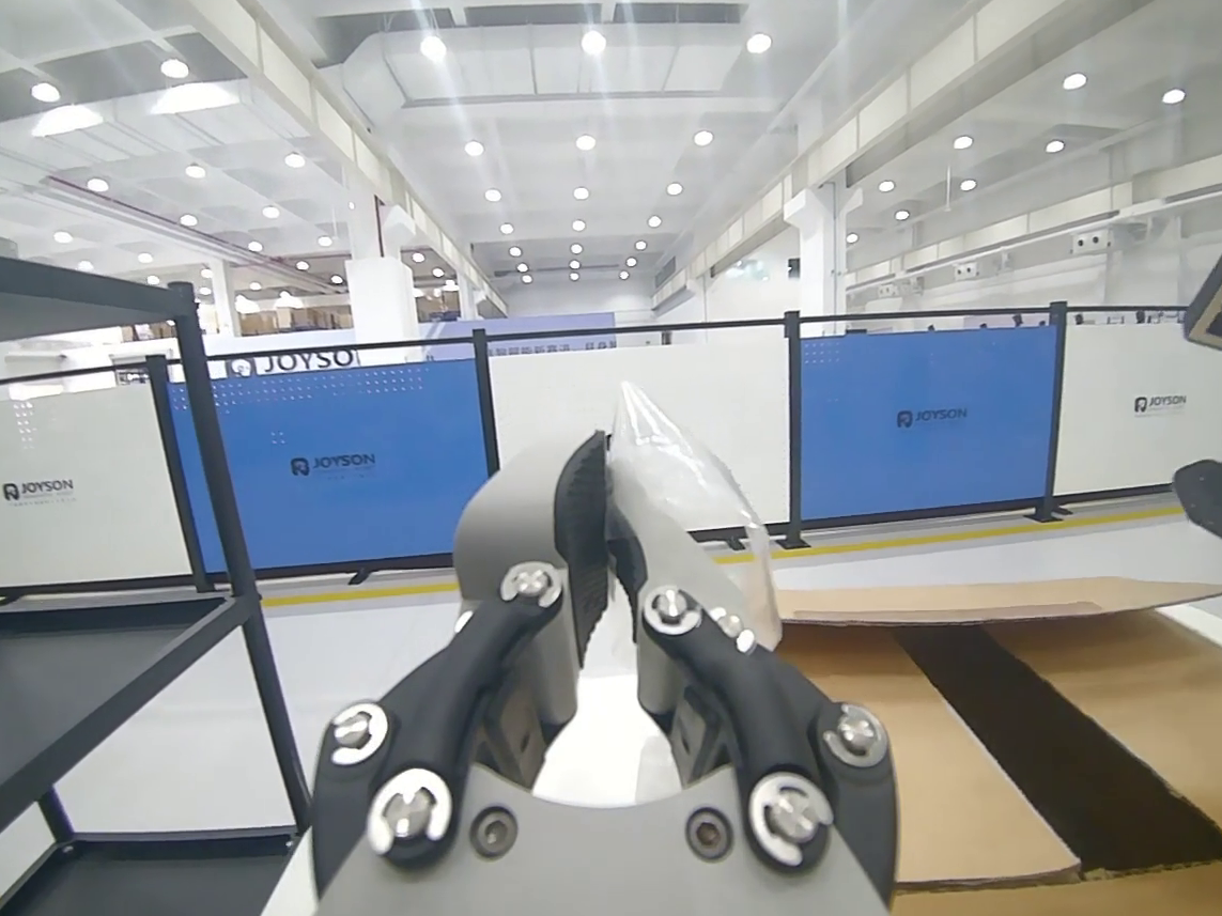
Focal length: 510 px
Q1. Give your best guess for how wide the blue panels is. Use m.
A1. 0.91 m

Q2. Checking: how far is the blue panels from my camera right now, in m?
A2. 2.58 m

